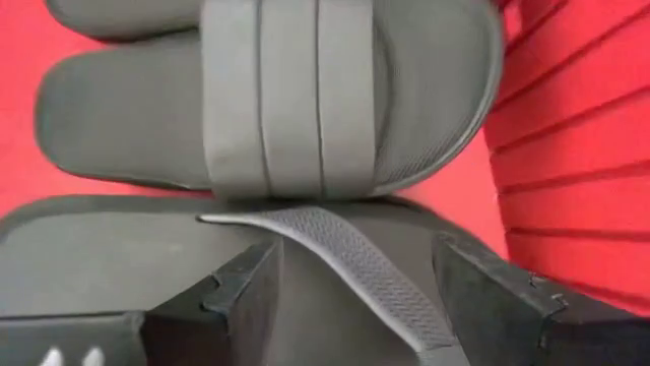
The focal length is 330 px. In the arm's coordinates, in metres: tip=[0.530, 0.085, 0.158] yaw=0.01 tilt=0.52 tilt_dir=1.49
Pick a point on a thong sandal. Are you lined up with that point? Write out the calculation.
Thong sandal: at (345, 258)
Where the gripper would land: (347, 243)
Error right in the image ≈ -0.001 m
Error up in the image ≈ -0.006 m
Image right, in the arm's axes = (cos(yaw), sin(yaw)) = (cos(0.01), sin(0.01)) = (1.000, 0.010)
Image up, in the arm's axes = (-sin(yaw), cos(yaw)) = (-0.010, 1.000)
Move = error right · image right + error up · image up = -0.001 · (1.000, 0.010) + (-0.006) · (-0.010, 1.000) = (-0.001, -0.006) m
Goal = tip + move = (0.530, 0.085) + (-0.001, -0.006) = (0.529, 0.079) m
Length of the move = √((-0.001)² + (-0.006)²) = 0.006 m
Lined up (within 0.02 m)? 0.006 < 0.02, so yes
